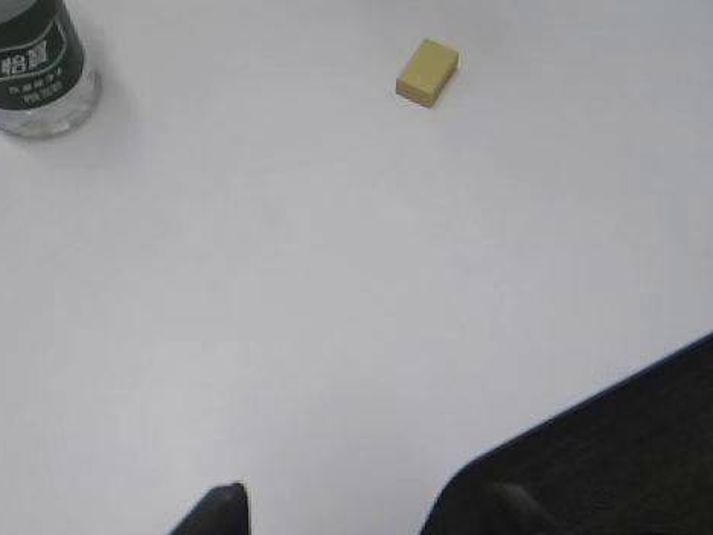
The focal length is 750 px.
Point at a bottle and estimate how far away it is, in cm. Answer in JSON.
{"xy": [12, 60], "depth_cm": 32.5}
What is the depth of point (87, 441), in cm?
31.8
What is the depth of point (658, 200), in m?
0.369
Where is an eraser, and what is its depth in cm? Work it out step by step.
Location: (425, 69)
Edges: (410, 99), (446, 46)
Size in the image = √((446 - 410)² + (99 - 46)²) = 64 px
True size ≈ 3.4 cm
Distance from the camera = focal length × true size / size in the image = 750 × 3.4 / 64 = 39.8 cm
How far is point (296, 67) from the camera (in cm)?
39.8
